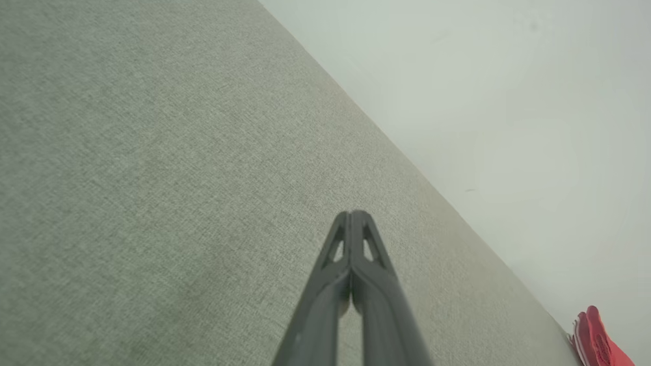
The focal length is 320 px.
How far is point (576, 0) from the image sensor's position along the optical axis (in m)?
0.468

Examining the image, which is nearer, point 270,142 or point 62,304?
point 62,304

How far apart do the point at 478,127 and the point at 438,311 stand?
1.356ft

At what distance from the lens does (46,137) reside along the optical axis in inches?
6.20

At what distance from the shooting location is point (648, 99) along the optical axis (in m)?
0.484

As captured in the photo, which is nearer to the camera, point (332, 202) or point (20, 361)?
point (20, 361)

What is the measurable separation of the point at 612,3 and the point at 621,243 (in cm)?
47.0

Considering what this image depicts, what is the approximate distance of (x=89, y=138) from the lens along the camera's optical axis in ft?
0.559

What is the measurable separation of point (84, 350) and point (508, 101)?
0.638m

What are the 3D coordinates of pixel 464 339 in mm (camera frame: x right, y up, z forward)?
(138, -155, 290)

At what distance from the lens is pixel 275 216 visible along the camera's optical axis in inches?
8.64

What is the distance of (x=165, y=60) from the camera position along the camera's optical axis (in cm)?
24.7

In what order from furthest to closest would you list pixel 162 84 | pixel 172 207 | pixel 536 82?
pixel 536 82
pixel 162 84
pixel 172 207

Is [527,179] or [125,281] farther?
[527,179]

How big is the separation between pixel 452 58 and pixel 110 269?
57.1 cm

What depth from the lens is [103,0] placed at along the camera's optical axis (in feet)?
0.804

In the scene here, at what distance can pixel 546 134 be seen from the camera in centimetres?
55.8

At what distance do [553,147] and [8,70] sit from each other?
70.7 cm

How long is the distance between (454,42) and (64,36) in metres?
0.525

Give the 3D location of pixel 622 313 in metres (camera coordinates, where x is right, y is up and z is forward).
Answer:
(0.712, -0.308, 0.659)

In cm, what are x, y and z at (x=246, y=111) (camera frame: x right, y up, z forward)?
(-6.5, 6.0, 27.8)

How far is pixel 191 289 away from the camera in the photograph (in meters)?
0.158

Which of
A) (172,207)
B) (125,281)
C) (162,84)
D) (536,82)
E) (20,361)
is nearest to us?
(20,361)
